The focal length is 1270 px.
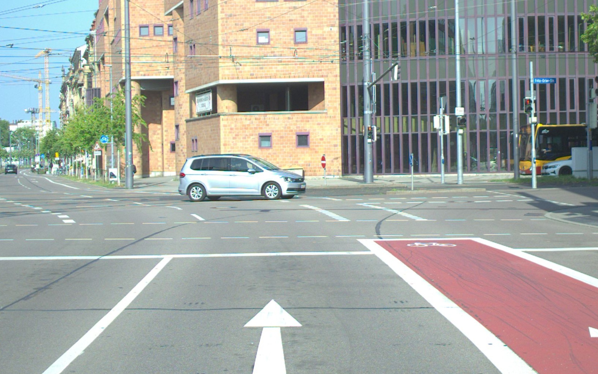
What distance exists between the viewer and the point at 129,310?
12282 millimetres

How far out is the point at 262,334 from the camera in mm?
10656

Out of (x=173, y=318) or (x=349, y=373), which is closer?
(x=349, y=373)

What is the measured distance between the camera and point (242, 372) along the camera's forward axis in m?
8.83

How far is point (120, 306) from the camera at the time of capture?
41.2 ft

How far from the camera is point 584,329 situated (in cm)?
1085

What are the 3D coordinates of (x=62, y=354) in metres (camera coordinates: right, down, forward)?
(-1.81, 1.27, 9.69)

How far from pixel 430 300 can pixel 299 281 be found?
95.7 inches

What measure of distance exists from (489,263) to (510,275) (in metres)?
1.61

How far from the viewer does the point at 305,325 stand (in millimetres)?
11140

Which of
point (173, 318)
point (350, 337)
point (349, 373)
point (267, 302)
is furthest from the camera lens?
point (267, 302)

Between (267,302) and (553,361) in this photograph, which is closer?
(553,361)

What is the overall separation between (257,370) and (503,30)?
70787 millimetres

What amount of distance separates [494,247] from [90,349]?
1133 centimetres

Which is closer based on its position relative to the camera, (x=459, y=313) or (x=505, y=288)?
(x=459, y=313)

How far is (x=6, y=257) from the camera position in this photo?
18429 millimetres

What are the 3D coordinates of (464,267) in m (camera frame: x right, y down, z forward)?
(2.18, 1.05, 16.62)

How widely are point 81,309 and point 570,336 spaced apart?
4743 millimetres

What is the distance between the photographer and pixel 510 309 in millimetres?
12219

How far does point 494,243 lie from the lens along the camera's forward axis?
21065 mm

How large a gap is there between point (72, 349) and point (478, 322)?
369 cm

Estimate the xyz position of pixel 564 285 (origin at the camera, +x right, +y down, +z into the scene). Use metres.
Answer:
(3.03, 1.11, 14.44)

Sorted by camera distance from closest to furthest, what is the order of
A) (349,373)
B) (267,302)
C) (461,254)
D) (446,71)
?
1. (349,373)
2. (267,302)
3. (461,254)
4. (446,71)
